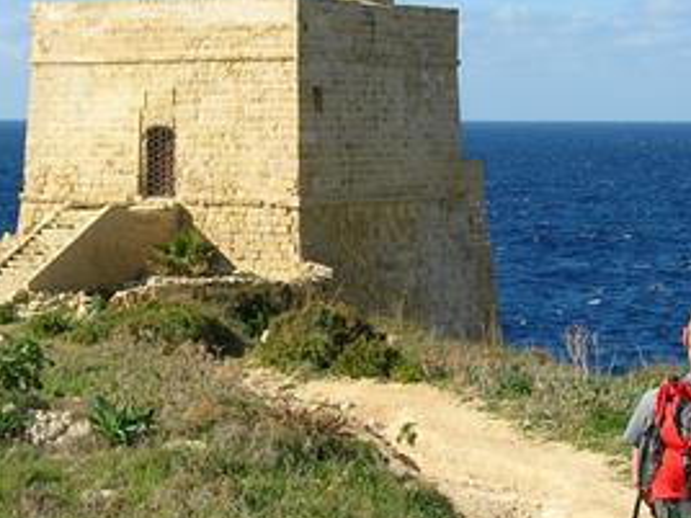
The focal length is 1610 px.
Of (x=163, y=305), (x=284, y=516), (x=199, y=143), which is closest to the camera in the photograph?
(x=284, y=516)

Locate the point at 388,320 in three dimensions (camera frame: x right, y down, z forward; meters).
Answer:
(0.63, 0.92, 23.90)

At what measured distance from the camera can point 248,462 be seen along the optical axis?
37.2ft

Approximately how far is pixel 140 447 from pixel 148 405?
5.07 feet

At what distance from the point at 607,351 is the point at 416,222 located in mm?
10370

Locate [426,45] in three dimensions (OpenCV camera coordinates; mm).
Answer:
(1338, -3519, 26681)

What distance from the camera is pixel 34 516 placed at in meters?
9.42

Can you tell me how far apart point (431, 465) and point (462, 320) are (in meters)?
14.2

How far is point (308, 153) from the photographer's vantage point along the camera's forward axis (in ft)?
79.4

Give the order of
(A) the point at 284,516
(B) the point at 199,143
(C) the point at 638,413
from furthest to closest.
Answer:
(B) the point at 199,143 > (A) the point at 284,516 > (C) the point at 638,413

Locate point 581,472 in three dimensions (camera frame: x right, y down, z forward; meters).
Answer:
(2.00, 1.81, 13.57)

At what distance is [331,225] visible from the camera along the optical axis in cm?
2489

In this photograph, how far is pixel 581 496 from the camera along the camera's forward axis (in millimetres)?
12849

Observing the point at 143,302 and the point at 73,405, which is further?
the point at 143,302

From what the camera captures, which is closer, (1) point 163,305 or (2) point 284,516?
(2) point 284,516

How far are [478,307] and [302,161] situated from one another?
6.17 meters

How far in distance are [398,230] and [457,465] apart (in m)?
12.4

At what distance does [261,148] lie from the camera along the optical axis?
24.4 meters

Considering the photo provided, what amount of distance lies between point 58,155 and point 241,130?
3.83m

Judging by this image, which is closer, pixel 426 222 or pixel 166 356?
pixel 166 356

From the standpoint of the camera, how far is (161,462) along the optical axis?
11060mm

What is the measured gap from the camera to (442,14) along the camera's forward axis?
26984mm

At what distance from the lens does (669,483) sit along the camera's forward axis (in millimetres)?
6335
